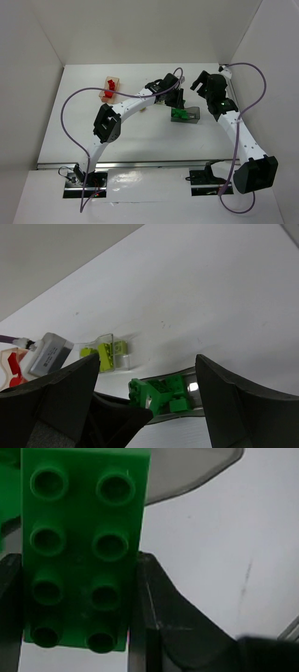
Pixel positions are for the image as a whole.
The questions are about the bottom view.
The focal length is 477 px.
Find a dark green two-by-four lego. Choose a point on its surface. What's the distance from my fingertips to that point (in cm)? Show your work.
Where the fingertips would meet: at (64, 566), depth ≈ 14.9 cm
Dark green two-by-four lego: at (84, 540), depth ≈ 12.4 cm
Forward = object depth - fingertip depth = 12.4 - 14.9 = -2.5 cm
Right of the fingertips ≈ 0.6 cm
Down from the fingertips ≈ -0.9 cm
Distance = √(forward² + right² + down²) = √((-2.5)² + 0.6² + (-0.9)²) = 2.7 cm
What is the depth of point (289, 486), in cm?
34.8
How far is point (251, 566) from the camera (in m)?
0.350
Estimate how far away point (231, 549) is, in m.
0.336
